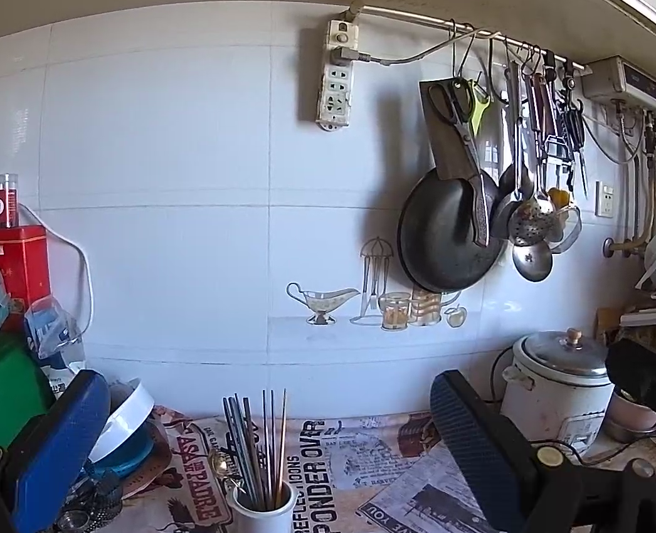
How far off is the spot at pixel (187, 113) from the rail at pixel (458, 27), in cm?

My estimate is 50.7 cm.

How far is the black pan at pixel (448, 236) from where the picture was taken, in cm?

It's about 63.8 cm away.

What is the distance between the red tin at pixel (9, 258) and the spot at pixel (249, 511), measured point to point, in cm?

About 55.7 cm, straight-line.

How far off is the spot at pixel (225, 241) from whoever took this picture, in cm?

About 64.5 cm.

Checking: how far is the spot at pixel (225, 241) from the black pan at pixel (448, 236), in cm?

Roughly 38.2 cm.

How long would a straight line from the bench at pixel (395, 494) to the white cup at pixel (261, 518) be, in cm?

It comes to 27.0 cm.

